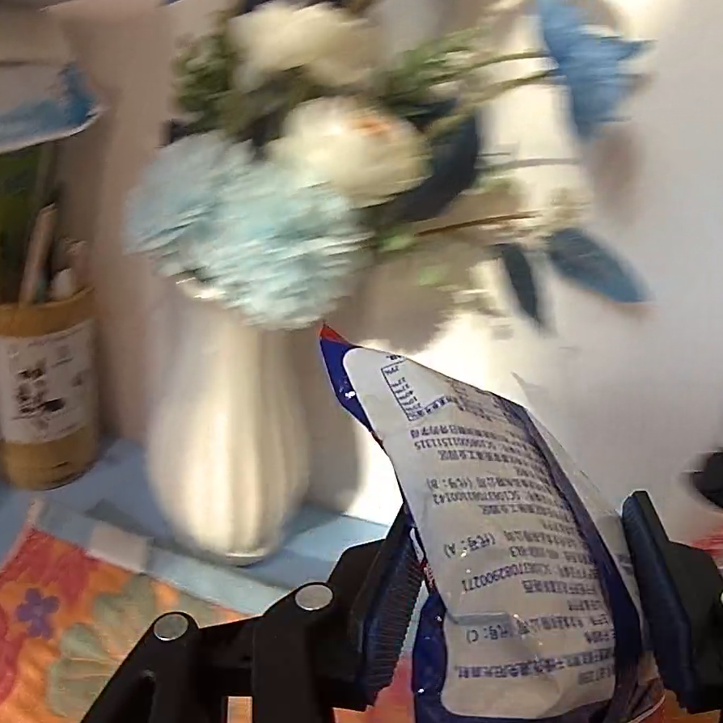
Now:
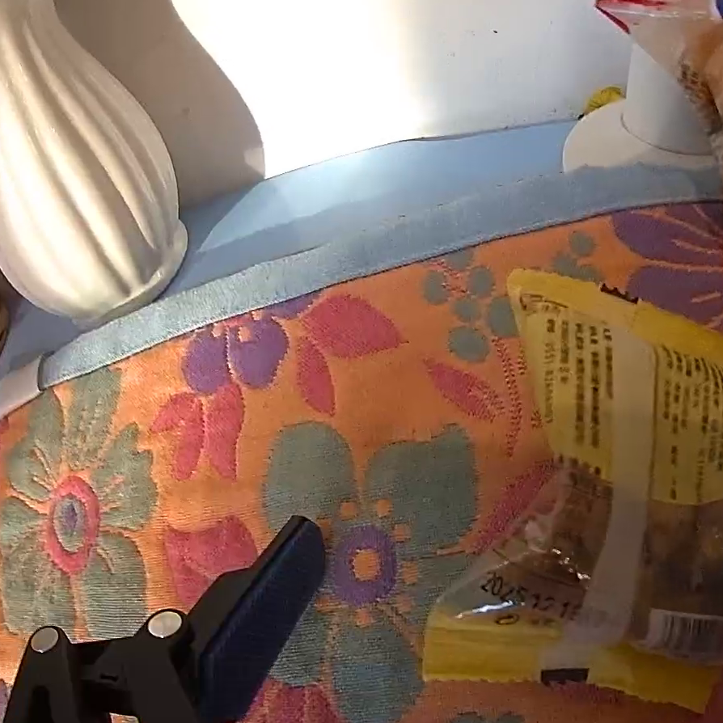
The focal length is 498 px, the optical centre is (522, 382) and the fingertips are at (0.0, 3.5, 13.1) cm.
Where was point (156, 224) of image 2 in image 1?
[277, 520]
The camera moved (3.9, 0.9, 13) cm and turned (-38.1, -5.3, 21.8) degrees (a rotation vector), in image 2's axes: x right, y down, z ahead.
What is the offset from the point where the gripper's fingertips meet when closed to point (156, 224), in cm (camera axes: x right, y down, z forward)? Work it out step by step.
In image 1: (277, 520)
Lens distortion: too large to triangulate
Depth ≈ 15.8 cm
Right of the camera ≈ -15.2 cm
Down from the camera ≈ -6.6 cm
Offset = (right, down, depth) - fingertips = (-15.2, -6.6, 15.8) - (0.0, 3.5, 13.1) = (-15.2, -10.1, 2.7) cm
Between the fingers? no
